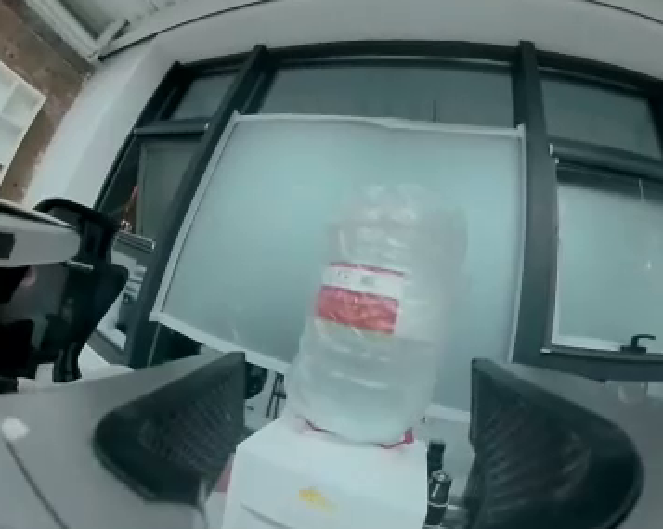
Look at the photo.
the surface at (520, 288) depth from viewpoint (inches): 35
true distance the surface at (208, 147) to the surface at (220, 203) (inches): 14
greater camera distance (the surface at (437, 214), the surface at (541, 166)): surface at (541, 166)
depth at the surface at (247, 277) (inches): 50
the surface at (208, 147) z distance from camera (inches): 57
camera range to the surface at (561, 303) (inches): 34
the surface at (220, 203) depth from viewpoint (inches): 55
